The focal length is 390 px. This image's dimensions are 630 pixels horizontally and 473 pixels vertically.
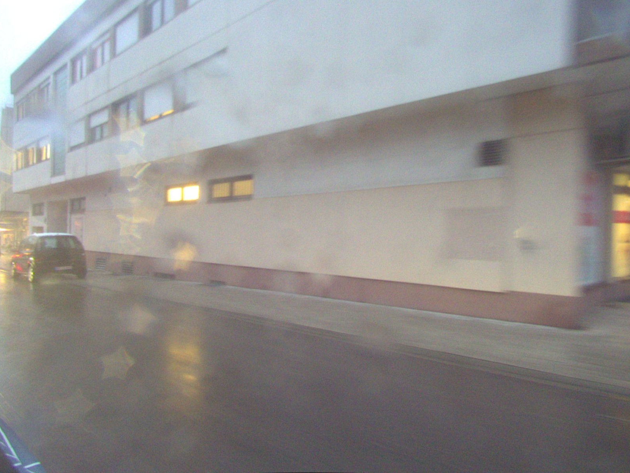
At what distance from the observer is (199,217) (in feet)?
40.7

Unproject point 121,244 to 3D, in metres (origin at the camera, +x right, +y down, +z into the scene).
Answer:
(-8.02, 0.31, 16.16)

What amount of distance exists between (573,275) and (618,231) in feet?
10.3

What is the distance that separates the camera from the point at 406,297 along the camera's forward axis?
7.77m

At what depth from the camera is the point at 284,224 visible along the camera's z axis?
9938 millimetres

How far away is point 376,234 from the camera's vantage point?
26.9ft

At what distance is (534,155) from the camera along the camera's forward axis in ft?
20.7

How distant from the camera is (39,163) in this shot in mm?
21277

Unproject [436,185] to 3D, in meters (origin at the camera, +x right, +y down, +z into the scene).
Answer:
(2.28, -0.92, 7.38)

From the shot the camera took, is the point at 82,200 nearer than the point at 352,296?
No

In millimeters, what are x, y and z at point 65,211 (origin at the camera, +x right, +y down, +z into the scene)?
(-14950, -1483, 23341)

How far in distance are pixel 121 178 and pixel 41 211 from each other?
10892 mm

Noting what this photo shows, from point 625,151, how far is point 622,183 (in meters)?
1.27

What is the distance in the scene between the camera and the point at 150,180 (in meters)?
14.6

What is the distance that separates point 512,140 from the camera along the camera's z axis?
654 centimetres

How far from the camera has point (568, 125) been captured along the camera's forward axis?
19.7 feet

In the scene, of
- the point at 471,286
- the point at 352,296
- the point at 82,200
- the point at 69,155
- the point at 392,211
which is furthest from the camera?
the point at 82,200

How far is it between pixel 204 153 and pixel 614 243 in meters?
10.4

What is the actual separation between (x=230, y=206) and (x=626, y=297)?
975 centimetres

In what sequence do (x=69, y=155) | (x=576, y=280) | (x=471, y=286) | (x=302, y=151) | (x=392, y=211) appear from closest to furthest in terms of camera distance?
1. (x=576, y=280)
2. (x=471, y=286)
3. (x=392, y=211)
4. (x=302, y=151)
5. (x=69, y=155)

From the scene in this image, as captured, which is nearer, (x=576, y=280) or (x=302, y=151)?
(x=576, y=280)

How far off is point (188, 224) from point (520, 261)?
9944 mm

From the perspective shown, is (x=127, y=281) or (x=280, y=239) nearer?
(x=280, y=239)
